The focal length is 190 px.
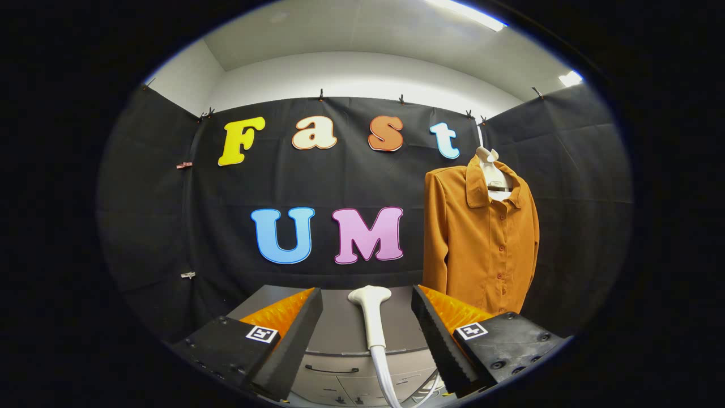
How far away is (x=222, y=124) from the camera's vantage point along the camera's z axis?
769 mm

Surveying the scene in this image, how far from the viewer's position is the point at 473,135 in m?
1.076

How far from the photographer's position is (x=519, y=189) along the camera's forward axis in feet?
1.322

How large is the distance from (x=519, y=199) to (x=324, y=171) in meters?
0.823

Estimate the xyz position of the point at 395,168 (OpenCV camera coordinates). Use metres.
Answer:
(0.154, -0.263, 0.943)

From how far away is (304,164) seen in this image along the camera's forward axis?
2.811 ft

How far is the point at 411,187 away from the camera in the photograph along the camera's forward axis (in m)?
0.952

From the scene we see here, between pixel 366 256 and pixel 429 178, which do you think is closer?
pixel 429 178

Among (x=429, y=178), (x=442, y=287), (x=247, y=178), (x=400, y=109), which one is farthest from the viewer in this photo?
(x=400, y=109)

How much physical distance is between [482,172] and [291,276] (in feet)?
3.025

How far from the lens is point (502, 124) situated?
926 mm

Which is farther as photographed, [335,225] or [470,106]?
[470,106]

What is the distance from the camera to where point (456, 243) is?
390mm

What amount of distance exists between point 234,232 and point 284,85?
1.109 meters

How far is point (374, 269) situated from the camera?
34.90 inches

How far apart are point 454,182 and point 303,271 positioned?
0.784 m

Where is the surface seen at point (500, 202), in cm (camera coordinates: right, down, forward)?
(34.4, -2.7, 38.6)

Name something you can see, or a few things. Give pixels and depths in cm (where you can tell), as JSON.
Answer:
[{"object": "dark handle", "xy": [331, 371]}, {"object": "white hanger", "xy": [490, 164]}, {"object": "orange-brown buttoned shirt", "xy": [481, 238], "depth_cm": 39.3}]
